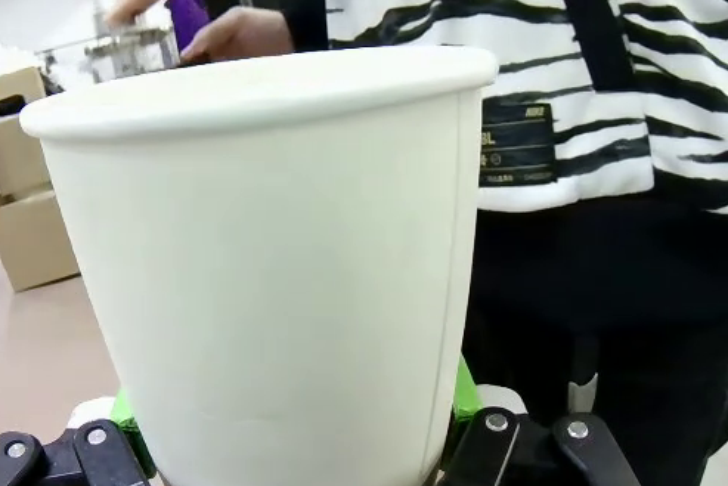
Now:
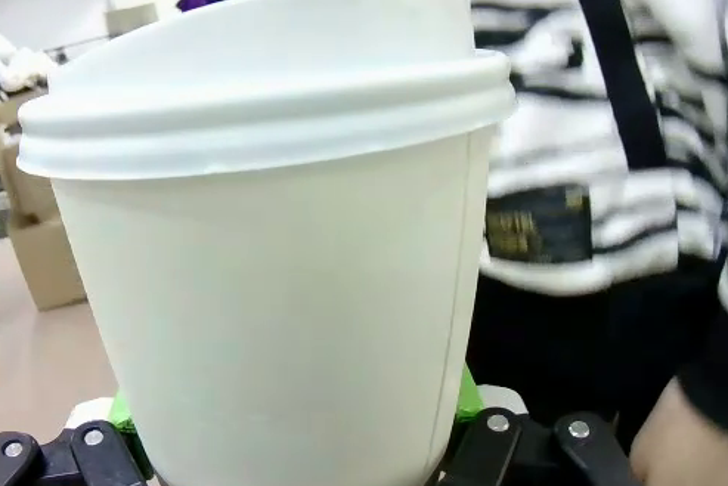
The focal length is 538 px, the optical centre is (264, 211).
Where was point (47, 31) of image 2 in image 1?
[36, 33]
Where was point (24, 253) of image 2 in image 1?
out of view
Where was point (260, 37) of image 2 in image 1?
out of view
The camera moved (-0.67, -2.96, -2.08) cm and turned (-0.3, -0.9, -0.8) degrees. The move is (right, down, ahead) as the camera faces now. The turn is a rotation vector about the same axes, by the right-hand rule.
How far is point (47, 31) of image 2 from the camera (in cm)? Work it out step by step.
Same point in image 1: (36, 33)
Lens distortion: too large to triangulate
Depth ≈ 566.9 cm
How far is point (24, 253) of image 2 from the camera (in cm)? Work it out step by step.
Same point in image 1: out of view, so can't triangulate
Depth ≈ 52.2 cm
